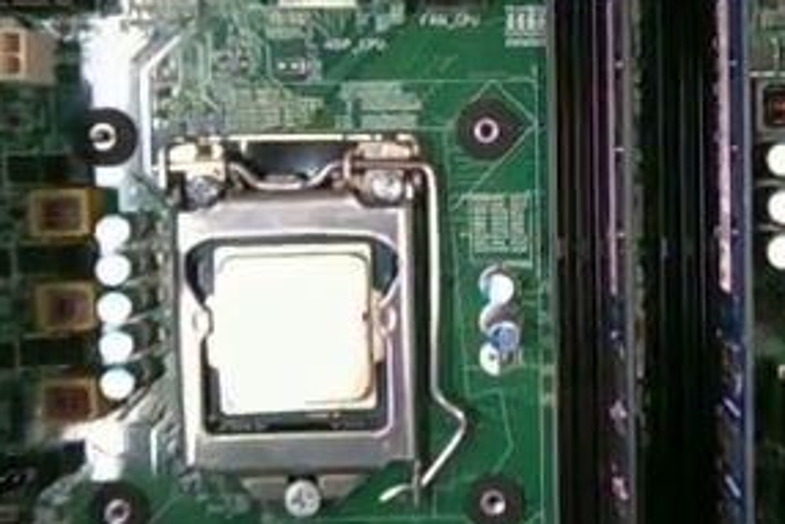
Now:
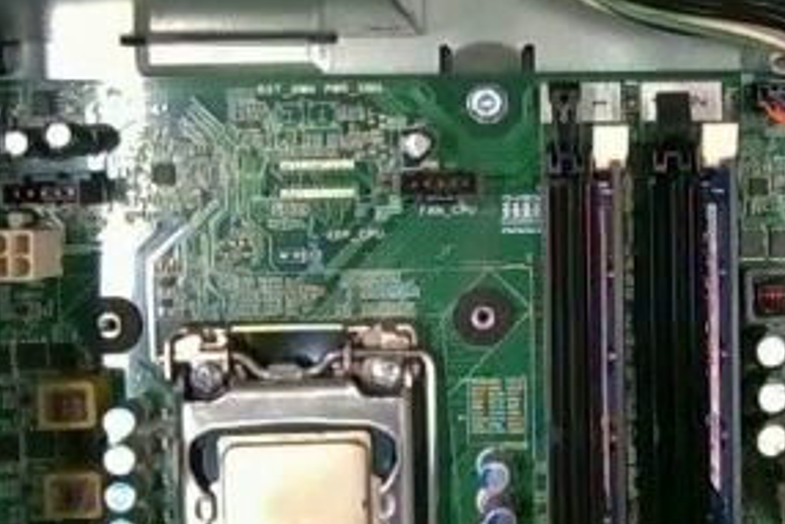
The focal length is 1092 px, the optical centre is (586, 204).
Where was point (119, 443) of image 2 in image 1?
[112, 252]
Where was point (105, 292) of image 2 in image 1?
[99, 102]
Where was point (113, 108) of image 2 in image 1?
out of view
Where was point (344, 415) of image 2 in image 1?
[343, 226]
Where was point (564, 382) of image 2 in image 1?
[569, 194]
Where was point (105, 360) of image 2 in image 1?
[98, 174]
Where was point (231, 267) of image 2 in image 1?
[228, 78]
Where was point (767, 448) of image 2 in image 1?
[778, 260]
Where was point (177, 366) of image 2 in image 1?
[172, 176]
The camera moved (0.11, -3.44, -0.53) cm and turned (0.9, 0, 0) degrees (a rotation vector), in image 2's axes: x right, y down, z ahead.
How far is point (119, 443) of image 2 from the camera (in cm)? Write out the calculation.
Same point in image 1: (112, 252)
Lens distortion: small
With the camera's turn undone = (112, 252) rotated by (-0.9, 0, 0) degrees = (112, 269)
Disparity in y = 269 - 443 = -174 px
Pixels from centre = 269 - 204 = 65 px
Depth = (focal length * move down - pixels from centre * move ahead) / disparity = (1092 * (-3.44) - 65 * (-0.53)) / (-174) = (-3756.48 - (-34.45)) / (-174) = -3722.03 / (-174) = 21.4 cm
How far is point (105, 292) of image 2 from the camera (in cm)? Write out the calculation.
Same point in image 1: (99, 102)
Lens distortion: small
With the camera's turn undone = (99, 102) rotated by (-0.9, 0, 0) degrees = (100, 119)
Disparity in y = 119 - 292 = -173 px
Pixels from centre = 119 - 204 = -85 px
Depth = (focal length * move down - pixels from centre * move ahead) / disparity = (1092 * (-3.44) - (-85) * (-0.53)) / (-173) = (-3756.48 - 45.05) / (-173) = -3801.53 / (-173) = 22.0 cm
